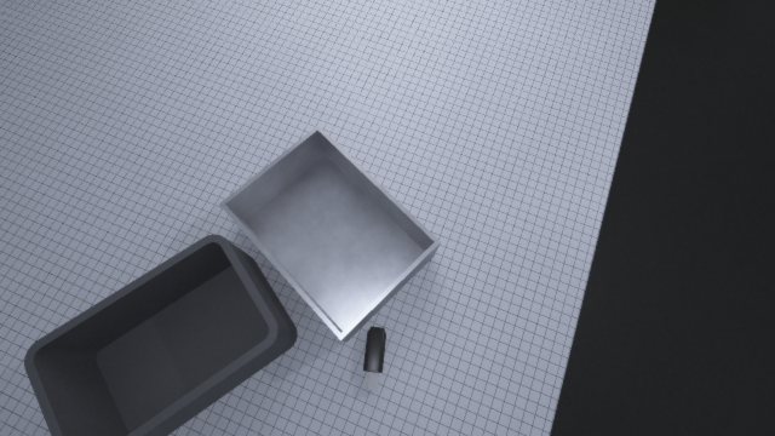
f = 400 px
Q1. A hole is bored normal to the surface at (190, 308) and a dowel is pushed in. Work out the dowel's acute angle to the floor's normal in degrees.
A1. 0°

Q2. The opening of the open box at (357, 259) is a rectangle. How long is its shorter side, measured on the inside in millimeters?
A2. 112 mm

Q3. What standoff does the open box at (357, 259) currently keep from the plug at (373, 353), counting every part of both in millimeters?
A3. 6 mm

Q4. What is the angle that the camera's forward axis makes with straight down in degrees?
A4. 19°

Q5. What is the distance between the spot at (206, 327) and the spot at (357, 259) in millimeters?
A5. 157 mm

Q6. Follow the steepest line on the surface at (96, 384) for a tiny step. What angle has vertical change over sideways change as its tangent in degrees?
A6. 90°

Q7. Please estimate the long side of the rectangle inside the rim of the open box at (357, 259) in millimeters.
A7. 158 mm

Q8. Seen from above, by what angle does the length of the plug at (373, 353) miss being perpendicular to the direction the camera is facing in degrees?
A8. 84°

